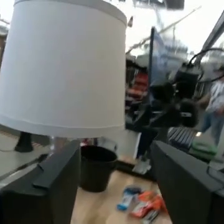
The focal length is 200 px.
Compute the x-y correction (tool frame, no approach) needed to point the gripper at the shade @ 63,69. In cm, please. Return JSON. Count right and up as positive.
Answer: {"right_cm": -6.4, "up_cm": 1.5}
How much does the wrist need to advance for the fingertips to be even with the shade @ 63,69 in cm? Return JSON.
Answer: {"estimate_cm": 20.8}
